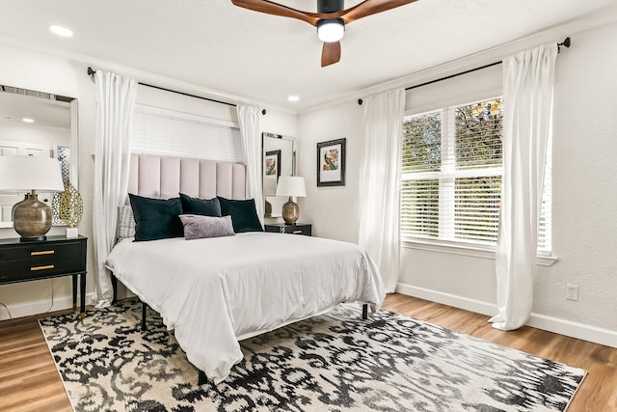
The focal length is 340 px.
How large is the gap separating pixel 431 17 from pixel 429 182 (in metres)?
1.76

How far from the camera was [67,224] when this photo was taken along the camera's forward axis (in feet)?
10.6

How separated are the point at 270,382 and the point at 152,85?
3484 millimetres

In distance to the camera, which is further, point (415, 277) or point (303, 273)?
point (415, 277)

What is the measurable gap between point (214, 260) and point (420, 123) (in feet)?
9.58

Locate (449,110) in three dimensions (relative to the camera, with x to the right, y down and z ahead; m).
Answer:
(1.54, -1.04, 3.66)

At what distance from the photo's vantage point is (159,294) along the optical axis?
2.37 meters

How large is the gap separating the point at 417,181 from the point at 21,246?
3.88 m

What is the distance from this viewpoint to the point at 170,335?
268cm

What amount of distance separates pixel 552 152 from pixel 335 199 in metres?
2.62

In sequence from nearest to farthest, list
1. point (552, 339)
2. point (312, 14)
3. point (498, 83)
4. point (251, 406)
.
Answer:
1. point (251, 406)
2. point (312, 14)
3. point (552, 339)
4. point (498, 83)

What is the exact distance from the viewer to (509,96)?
120 inches

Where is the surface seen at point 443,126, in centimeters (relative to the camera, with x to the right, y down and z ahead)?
(149, -87, 370)

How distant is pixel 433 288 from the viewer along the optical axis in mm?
3760

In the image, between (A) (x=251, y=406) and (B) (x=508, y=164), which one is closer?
(A) (x=251, y=406)

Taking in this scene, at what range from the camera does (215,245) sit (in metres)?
2.83

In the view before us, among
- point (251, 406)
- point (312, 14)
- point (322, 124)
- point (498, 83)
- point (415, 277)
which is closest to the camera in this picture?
point (251, 406)

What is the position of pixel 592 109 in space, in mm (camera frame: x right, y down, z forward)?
(2276, -773, 2697)

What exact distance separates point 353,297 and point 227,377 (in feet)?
4.08

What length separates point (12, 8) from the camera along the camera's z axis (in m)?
2.51

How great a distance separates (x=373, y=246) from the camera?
4188 millimetres

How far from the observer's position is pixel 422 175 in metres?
3.89

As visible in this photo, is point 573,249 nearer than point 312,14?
No
